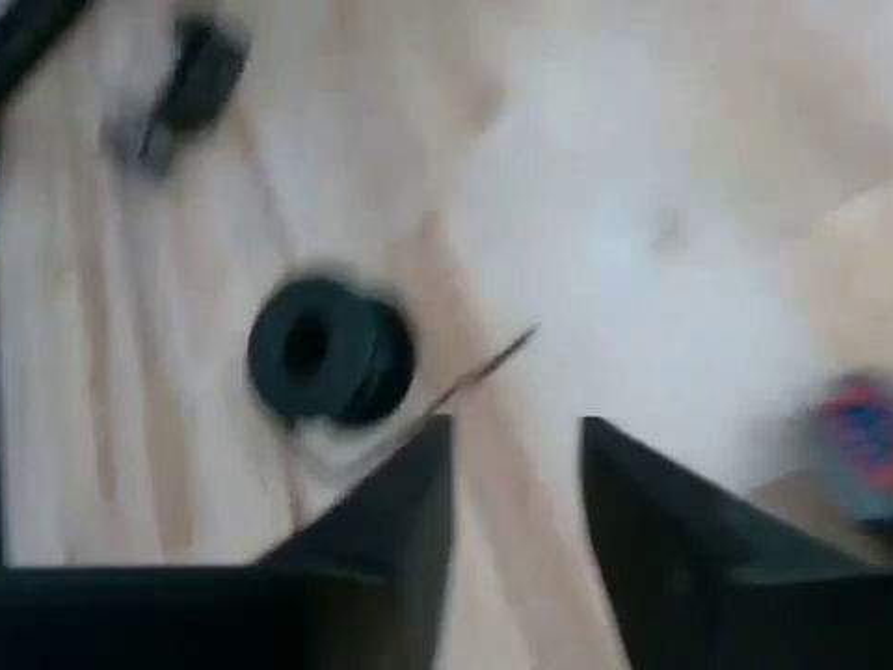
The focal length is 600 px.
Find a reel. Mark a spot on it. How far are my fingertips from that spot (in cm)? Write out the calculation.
Where the fingertips would meet: pixel (521, 439), depth ~ 10.9 cm
Reel: pixel (330, 350), depth ~ 24.0 cm
Forward = object depth - fingertip depth = 24.0 - 10.9 = 13.1 cm
Right of the fingertips ~ -6.4 cm
Down from the fingertips ~ -1.3 cm
Distance = sqrt(forward**2 + right**2 + down**2) = sqrt(13.1**2 + (-6.4)**2 + (-1.3)**2) = 14.6 cm
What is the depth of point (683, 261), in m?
0.210
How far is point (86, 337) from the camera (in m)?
0.384
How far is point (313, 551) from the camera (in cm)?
6.0
